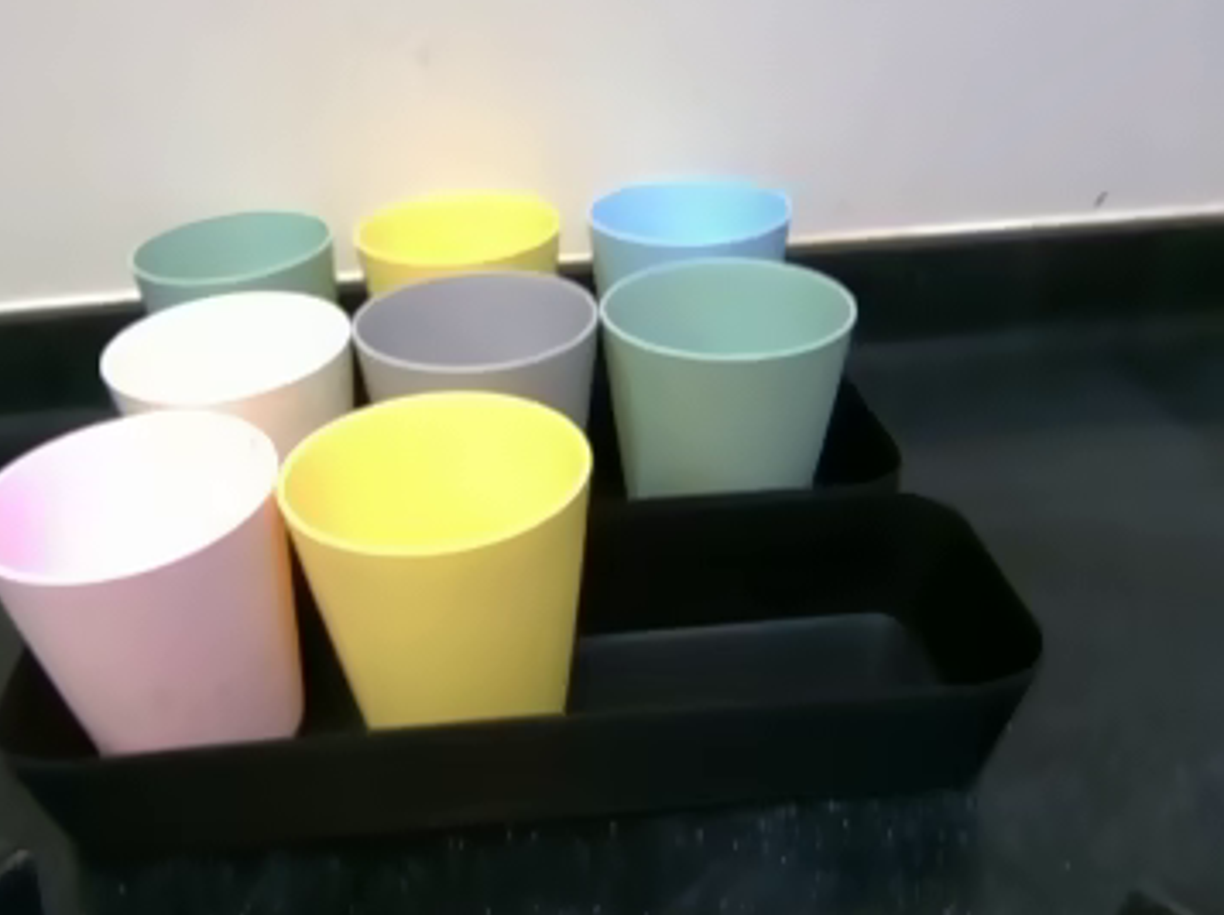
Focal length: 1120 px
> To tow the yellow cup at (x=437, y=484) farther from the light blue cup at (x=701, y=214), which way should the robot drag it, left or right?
left
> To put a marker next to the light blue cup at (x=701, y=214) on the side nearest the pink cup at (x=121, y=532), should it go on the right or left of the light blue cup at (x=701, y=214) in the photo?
left
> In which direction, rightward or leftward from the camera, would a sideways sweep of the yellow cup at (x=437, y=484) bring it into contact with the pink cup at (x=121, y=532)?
leftward
